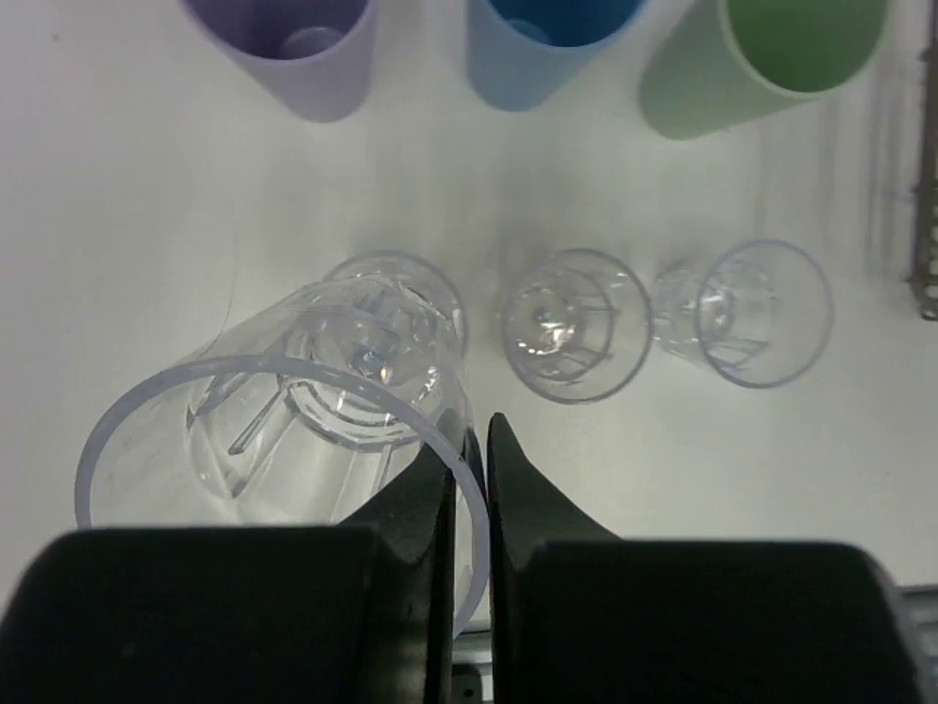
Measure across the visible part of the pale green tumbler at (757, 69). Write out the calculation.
Real span ~ 12.2 cm
Opposite edges: (647, 69), (861, 69)
Span in pixels = 861 - 647 = 214 px
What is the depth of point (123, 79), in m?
0.35
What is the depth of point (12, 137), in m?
0.34
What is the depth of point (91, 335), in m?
0.36
